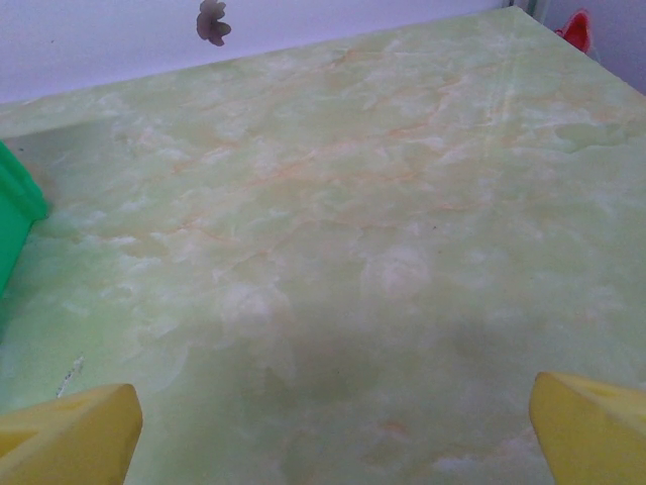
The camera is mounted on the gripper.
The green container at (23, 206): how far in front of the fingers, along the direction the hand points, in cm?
That'd be 15.1 centimetres.
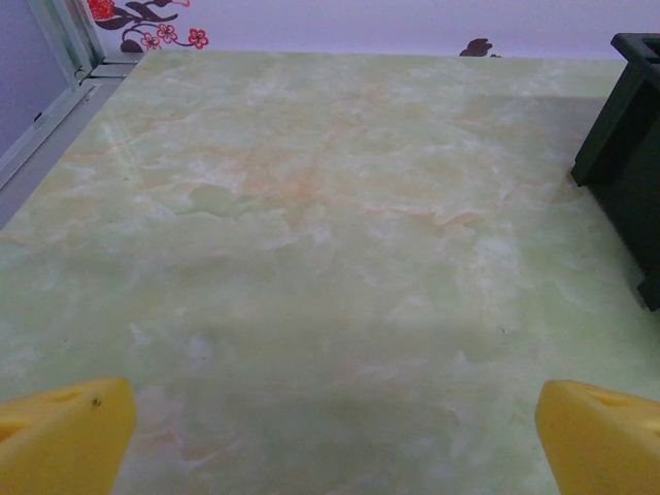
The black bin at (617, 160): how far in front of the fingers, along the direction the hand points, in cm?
That'd be 15.6 centimetres.
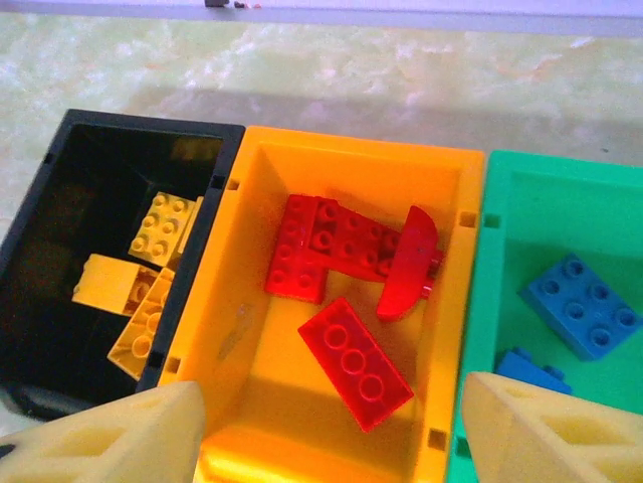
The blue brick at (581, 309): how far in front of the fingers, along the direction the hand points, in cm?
That'd be 9.5 centimetres.
